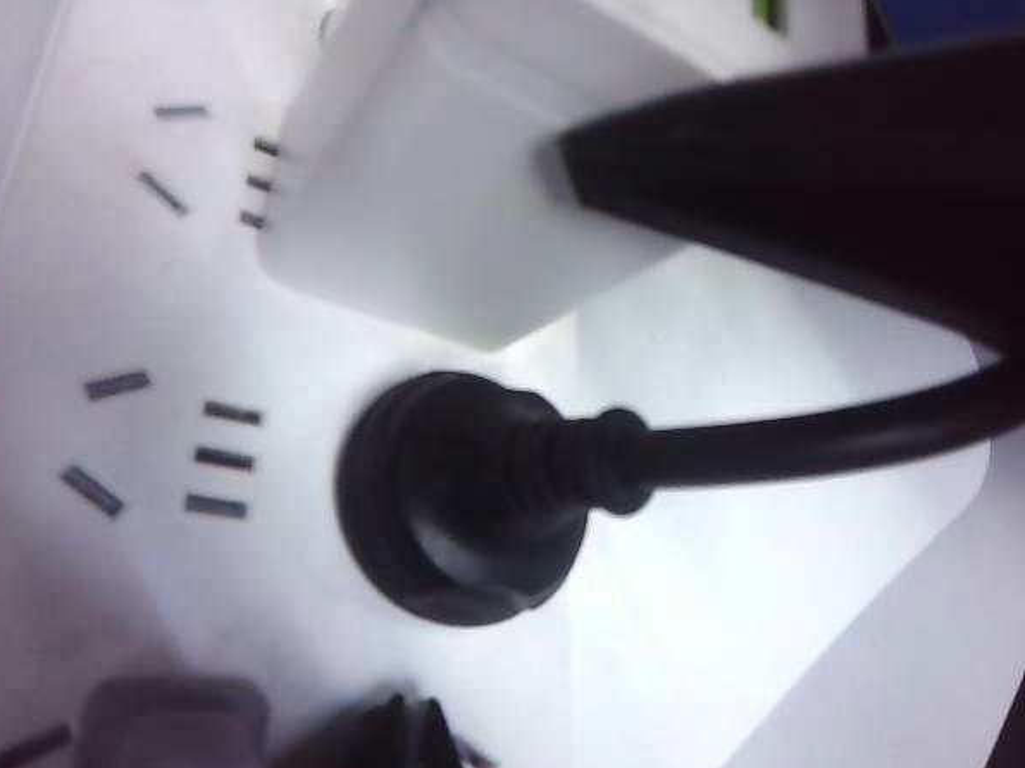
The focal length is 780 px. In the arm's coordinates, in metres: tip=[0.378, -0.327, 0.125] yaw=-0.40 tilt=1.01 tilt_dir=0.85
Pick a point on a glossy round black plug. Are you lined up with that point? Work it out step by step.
Glossy round black plug: at (448, 498)
Going straight down, the gripper lands at: (387, 717)
Error right in the picture ≈ 0.000 m
Error up in the picture ≈ 0.025 m
Picture right, in the arm's axes = (cos(yaw), sin(yaw)) = (cos(-0.40), sin(-0.40)) = (0.921, -0.389)
Picture up, in the arm's axes = (-sin(yaw), cos(yaw)) = (0.389, 0.921)
Move = error right × picture right + error up × picture up = 0.000 × (0.921, -0.389) + 0.025 × (0.389, 0.921) = (0.010, 0.023) m
Goal = tip + move = (0.378, -0.327) + (0.010, 0.023) = (0.388, -0.304) m
Distance to move = √(0.010² + 0.023²) = 0.025 m
Lined up (within 0.02 m)? 0.025 ≥ 0.02, so no
